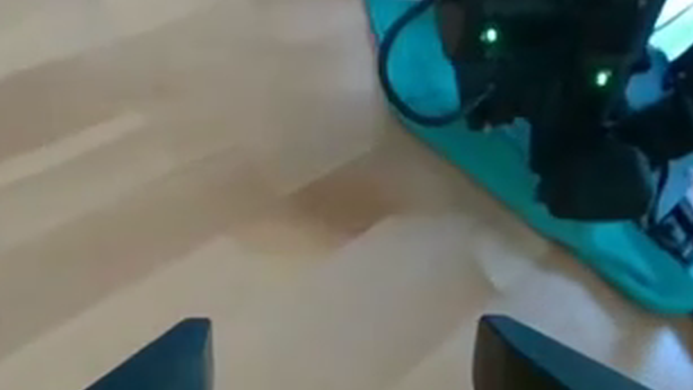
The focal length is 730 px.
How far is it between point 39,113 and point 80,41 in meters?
0.06

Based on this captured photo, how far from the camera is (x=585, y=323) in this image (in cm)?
60.0

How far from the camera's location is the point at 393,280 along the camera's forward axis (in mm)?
506

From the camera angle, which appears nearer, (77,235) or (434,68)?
(77,235)

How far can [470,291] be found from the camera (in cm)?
54.3

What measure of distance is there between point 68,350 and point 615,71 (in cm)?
36.2

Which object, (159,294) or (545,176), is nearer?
(159,294)

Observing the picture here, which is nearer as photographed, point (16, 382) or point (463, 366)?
point (16, 382)

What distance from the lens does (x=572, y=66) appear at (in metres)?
0.48

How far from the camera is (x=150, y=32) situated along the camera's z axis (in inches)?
18.62

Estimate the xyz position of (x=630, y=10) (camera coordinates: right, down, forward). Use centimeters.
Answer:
(15.7, -10.3, 43.0)

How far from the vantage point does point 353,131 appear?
54.1 centimetres

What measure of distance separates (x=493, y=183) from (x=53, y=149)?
34.0 cm

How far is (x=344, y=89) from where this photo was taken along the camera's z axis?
21.78 inches

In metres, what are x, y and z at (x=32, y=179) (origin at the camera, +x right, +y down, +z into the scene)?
(-0.174, -0.009, 0.389)

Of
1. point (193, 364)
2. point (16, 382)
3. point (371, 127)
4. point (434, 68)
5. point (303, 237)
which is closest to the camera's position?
point (193, 364)

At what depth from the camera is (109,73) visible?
44.4 cm

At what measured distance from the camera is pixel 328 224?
0.49 meters

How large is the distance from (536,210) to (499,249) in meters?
0.06

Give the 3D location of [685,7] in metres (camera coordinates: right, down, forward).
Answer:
(0.379, -0.211, 0.878)

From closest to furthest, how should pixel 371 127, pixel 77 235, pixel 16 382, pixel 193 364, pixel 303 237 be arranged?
pixel 193 364
pixel 16 382
pixel 77 235
pixel 303 237
pixel 371 127

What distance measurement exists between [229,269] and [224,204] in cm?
4.3

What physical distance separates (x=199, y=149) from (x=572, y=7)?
0.24 meters
